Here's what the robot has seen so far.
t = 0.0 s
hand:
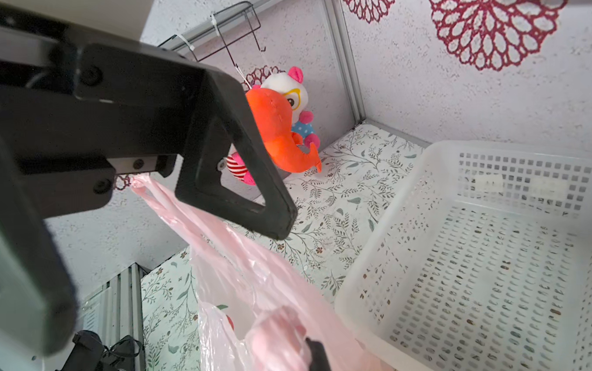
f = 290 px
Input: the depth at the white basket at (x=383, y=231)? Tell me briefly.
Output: 16.5 in from the camera.
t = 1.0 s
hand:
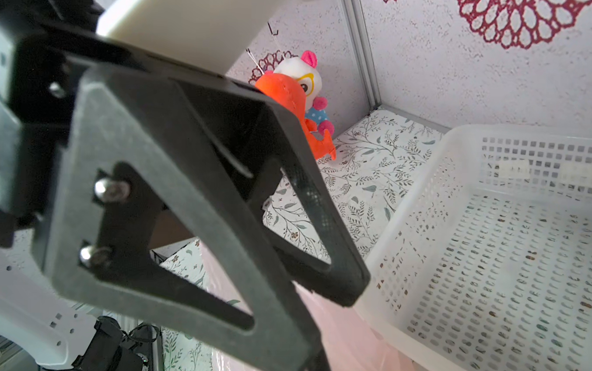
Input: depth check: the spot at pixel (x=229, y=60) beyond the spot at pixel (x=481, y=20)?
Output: No
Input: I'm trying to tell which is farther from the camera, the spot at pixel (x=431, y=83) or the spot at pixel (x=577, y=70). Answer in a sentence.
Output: The spot at pixel (x=431, y=83) sits farther back.
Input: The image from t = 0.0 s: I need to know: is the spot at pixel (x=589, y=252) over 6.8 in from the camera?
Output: Yes
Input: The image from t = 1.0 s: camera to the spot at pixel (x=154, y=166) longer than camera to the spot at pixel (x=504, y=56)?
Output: No
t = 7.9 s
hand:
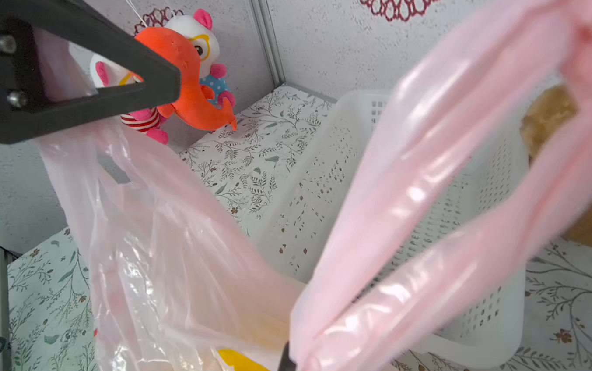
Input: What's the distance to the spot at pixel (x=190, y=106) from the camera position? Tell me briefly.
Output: 22.5 in from the camera.
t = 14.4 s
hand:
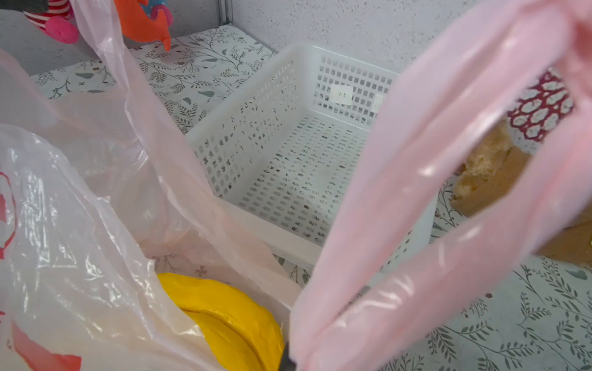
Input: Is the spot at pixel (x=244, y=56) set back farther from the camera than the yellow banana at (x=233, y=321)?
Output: Yes
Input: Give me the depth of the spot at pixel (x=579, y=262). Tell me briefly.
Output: Roughly 13.9 in.
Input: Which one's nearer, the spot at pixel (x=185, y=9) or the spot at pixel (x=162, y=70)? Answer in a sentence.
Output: The nearer one is the spot at pixel (x=162, y=70).
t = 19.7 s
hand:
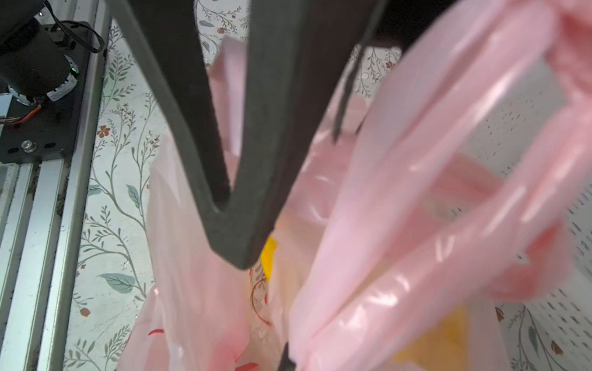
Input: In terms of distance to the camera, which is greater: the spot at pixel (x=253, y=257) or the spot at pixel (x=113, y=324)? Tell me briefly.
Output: Farther: the spot at pixel (x=113, y=324)
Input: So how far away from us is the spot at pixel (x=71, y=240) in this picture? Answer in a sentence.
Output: The depth is 11.3 in.
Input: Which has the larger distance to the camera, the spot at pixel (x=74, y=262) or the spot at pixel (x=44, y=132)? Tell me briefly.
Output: Probably the spot at pixel (x=44, y=132).
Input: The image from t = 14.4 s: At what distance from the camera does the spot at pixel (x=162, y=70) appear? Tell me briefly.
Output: 23.4 in, roughly.
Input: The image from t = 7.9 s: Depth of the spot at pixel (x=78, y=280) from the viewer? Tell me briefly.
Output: Roughly 20.1 in from the viewpoint.
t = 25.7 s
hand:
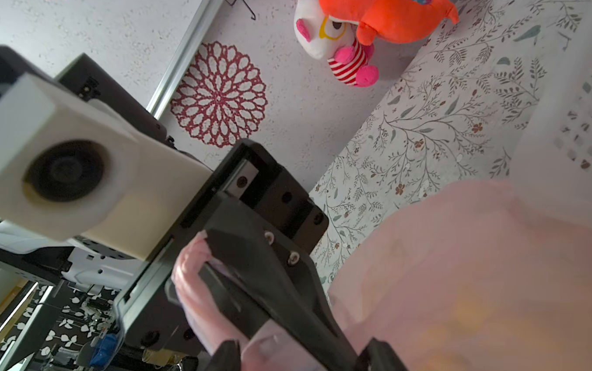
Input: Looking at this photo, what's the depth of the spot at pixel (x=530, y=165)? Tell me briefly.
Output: About 7.7 in from the camera.
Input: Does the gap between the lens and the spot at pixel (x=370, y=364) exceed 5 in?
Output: No
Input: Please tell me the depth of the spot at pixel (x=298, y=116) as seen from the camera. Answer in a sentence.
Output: It's roughly 26.9 in from the lens.
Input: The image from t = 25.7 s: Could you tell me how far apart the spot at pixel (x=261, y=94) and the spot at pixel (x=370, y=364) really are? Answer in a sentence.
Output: I'd say 24.3 in.
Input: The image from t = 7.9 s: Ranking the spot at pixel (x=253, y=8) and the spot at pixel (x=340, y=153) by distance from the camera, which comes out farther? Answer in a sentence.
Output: The spot at pixel (x=253, y=8) sits farther back.
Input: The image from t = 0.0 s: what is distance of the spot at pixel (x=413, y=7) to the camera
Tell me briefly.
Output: Depth: 21.7 in.
